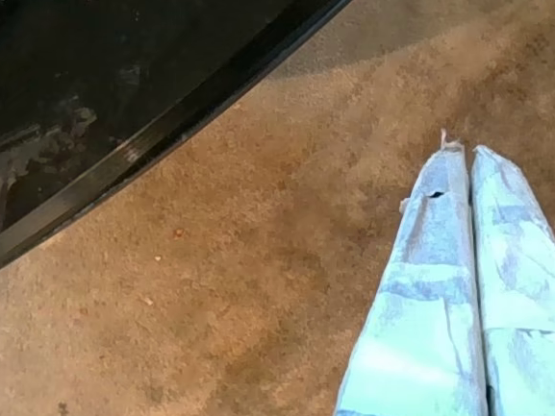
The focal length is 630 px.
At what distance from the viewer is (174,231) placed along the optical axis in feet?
2.00

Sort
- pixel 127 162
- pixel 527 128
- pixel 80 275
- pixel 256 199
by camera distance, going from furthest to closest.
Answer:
1. pixel 80 275
2. pixel 256 199
3. pixel 527 128
4. pixel 127 162

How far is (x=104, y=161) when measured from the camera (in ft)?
0.42

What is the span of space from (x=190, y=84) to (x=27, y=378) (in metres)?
0.62

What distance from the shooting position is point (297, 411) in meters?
0.61

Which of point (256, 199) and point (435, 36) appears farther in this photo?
point (256, 199)

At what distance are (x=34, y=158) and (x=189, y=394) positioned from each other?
0.54 meters

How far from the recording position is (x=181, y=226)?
607mm

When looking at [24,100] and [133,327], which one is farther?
[133,327]

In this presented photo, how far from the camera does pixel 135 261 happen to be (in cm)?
62.4

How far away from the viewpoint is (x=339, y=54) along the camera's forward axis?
21.51 inches

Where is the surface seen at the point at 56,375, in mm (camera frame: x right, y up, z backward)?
(-209, -164, -664)

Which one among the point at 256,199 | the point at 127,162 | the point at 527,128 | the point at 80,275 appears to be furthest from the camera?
the point at 80,275

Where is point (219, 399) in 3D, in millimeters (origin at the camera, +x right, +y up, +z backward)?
(-52, -185, -628)

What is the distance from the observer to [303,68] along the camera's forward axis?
0.56 m

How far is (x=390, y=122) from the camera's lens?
54.5 centimetres

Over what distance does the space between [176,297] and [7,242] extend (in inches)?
19.59

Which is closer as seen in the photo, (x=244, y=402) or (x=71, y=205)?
(x=71, y=205)

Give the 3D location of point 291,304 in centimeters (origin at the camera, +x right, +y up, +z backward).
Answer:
(1.6, -9.1, -59.5)

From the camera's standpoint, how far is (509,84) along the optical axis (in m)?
0.51

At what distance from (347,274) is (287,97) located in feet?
0.56

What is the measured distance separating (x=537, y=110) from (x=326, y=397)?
332 millimetres

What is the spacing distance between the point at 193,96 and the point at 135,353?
555mm
